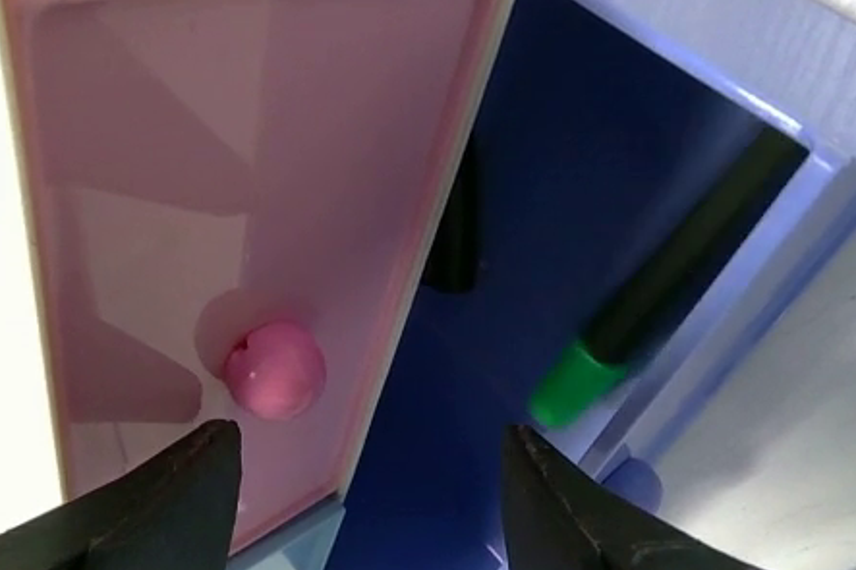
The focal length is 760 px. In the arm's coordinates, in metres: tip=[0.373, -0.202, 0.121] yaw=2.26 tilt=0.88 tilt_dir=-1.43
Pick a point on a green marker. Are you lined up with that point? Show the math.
Green marker: pixel (663, 290)
Spot straight below the gripper: (627, 306)
Error right in the image ≈ 0.009 m
Error up in the image ≈ 0.008 m
Image right, in the arm's axes = (cos(yaw), sin(yaw)) = (cos(2.26), sin(2.26)) = (-0.636, 0.772)
Image up, in the arm's axes = (-sin(yaw), cos(yaw)) = (-0.772, -0.636)
Move = error right * image right + error up * image up = 0.009 * (-0.636, 0.772) + 0.008 * (-0.772, -0.636) = (-0.012, 0.002) m
Goal = tip + move = (0.373, -0.202) + (-0.012, 0.002) = (0.361, -0.200) m
Distance to move = sqrt((-0.012)^2 + 0.002^2) = 0.012 m
Lined up (within 0.02 m)? 0.012 < 0.02, so yes
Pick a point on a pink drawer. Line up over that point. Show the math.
Pink drawer: pixel (242, 126)
Spot straight below the gripper: (627, 306)
Error right in the image ≈ 0.008 m, ignoring height (the point only appears left of the landing spot because of the viewpoint)
Error up in the image ≈ 0.065 m
Image right, in the arm's axes = (cos(yaw), sin(yaw)) = (cos(2.26), sin(2.26)) = (-0.636, 0.772)
Image up, in the arm's axes = (-sin(yaw), cos(yaw)) = (-0.772, -0.636)
Move = error right * image right + error up * image up = 0.008 * (-0.636, 0.772) + 0.065 * (-0.772, -0.636) = (-0.055, -0.035) m
Goal = tip + move = (0.373, -0.202) + (-0.055, -0.035) = (0.318, -0.237) m
Distance to move = sqrt((-0.055)^2 + (-0.035)^2) = 0.065 m
Already lined up (within 0.02 m)? 0.065 >= 0.02, so no
